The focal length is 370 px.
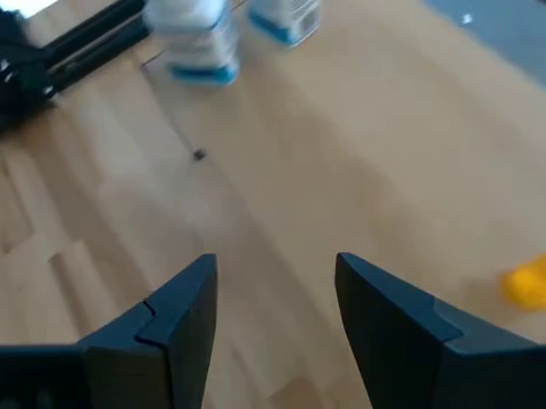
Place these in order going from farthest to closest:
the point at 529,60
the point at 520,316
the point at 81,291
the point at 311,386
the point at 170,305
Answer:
the point at 529,60 > the point at 81,291 > the point at 311,386 > the point at 520,316 > the point at 170,305

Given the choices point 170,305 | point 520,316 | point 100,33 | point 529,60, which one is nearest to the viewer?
point 170,305

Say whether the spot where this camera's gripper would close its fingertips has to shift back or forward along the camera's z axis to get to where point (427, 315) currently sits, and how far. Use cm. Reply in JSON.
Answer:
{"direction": "back", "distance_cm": 4.0}

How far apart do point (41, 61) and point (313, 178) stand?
444 mm

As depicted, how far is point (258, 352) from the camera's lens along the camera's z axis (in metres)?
0.337

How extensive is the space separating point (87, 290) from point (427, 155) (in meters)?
0.347

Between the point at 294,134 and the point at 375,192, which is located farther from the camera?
the point at 294,134

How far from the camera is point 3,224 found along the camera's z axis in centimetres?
41.7

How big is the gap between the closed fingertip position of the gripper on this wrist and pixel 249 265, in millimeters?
265

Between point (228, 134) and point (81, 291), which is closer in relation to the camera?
point (228, 134)

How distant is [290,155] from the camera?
0.799 ft

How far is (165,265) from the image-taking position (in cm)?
37.7

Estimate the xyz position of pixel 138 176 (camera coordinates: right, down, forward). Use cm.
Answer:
(-15.9, -3.3, 42.2)

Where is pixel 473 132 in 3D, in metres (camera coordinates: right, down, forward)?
(0.124, -0.045, 0.237)

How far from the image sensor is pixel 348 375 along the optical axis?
32.4 centimetres

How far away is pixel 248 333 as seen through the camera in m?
0.344

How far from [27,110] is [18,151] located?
0.192 feet

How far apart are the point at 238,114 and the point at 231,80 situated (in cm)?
3.1

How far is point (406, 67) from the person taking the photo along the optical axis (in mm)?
260

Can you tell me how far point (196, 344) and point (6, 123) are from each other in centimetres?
53.1

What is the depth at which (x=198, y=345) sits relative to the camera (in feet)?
0.251

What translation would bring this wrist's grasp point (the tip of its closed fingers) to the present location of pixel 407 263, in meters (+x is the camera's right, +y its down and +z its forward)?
(0.072, 0.014, 0.101)

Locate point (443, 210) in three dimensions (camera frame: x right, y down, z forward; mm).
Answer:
(98, 4, 220)

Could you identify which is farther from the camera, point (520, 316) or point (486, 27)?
point (486, 27)

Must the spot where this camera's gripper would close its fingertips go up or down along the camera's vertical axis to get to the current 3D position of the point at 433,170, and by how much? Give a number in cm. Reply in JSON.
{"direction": "up", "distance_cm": 3.9}

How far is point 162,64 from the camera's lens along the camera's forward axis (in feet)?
0.945

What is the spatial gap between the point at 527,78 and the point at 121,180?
0.390 metres
